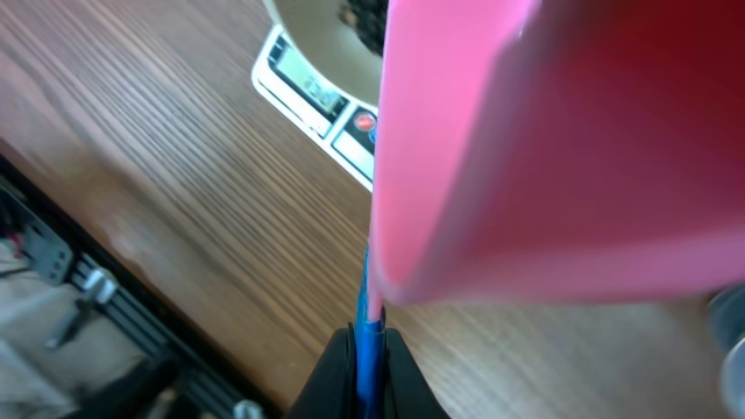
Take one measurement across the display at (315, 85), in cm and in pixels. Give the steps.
Physical span ≈ 5.2 cm
Edges: (281, 55), (336, 104)
Span in the image = √((336 − 281)² + (104 − 55)²) = 74 px
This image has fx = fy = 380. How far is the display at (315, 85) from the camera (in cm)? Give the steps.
Depth = focal length × physical span / span in the image = 380 × 5.2 / 74 = 26.7 cm
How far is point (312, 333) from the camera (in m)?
0.356
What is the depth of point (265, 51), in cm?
26.7
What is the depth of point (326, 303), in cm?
34.0
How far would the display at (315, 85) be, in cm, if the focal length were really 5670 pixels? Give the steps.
Depth = focal length × physical span / span in the image = 5670 × 5.2 / 74 = 398.4 cm
